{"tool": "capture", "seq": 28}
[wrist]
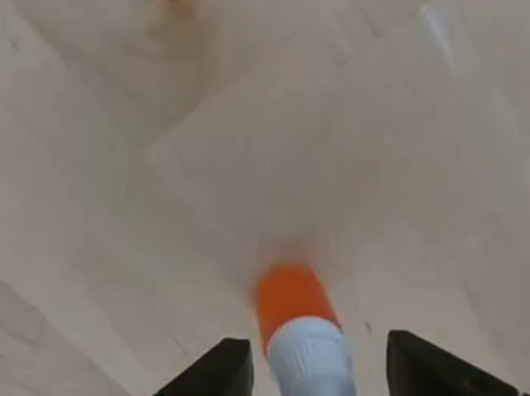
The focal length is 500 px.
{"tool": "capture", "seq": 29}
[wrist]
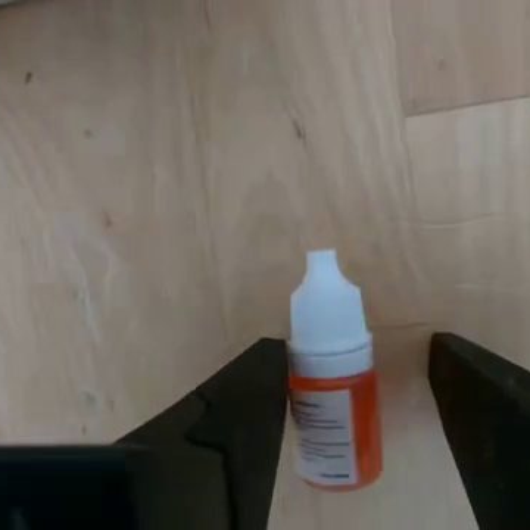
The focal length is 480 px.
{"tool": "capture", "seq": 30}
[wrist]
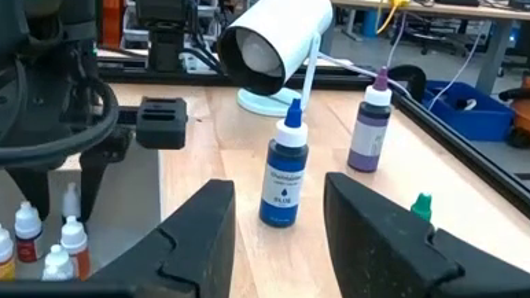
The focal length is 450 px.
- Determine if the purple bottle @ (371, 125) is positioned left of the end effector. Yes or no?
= No
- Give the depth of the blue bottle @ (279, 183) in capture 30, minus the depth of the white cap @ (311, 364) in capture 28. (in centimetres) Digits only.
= 26.9
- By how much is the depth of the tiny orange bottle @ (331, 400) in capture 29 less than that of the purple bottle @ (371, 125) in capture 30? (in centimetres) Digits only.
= 37.2
